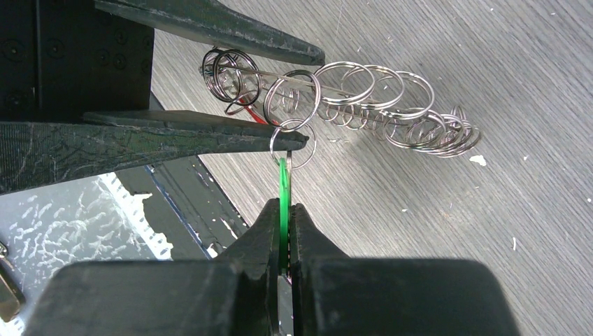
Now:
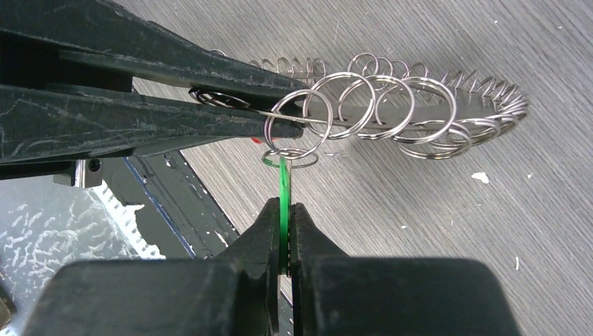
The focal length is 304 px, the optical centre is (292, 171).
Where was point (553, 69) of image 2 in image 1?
[547, 54]
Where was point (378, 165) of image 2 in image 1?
[379, 150]
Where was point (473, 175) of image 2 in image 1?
[471, 158]
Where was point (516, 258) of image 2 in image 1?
[513, 239]
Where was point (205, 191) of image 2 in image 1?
[211, 179]
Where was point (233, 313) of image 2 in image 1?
on the gripper
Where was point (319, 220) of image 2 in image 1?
[322, 205]
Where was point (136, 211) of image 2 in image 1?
[144, 200]
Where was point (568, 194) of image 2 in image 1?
[562, 175]
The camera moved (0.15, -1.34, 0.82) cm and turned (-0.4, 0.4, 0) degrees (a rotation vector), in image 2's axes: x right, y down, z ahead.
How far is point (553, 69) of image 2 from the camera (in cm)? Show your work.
Same point in image 1: (547, 54)
Lens distortion: small
Without the rotation = (547, 54) rotated by (0.4, -0.4, 0) degrees = (544, 52)
Shift in y = 52 - 69 = -17 px
Pixels from centre = 52 - 171 = -119 px
Depth = (focal length · move down - pixels from centre · move ahead) / shift = (304 · (-1.34) - (-119) · 0.82) / (-17) = (-407.36 - (-97.58)) / (-17) = -309.78 / (-17) = 18.2 cm
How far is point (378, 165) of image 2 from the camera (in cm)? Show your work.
Same point in image 1: (379, 150)
Lens distortion: small
Without the rotation = (379, 150) rotated by (0.4, -0.4, 0) degrees = (377, 148)
Shift in y = 148 - 165 = -17 px
Pixels from centre = 148 - 171 = -23 px
Depth = (focal length · move down - pixels from centre · move ahead) / shift = (304 · (-1.34) - (-23) · 0.82) / (-17) = (-407.36 - (-18.86)) / (-17) = -388.5 / (-17) = 22.9 cm
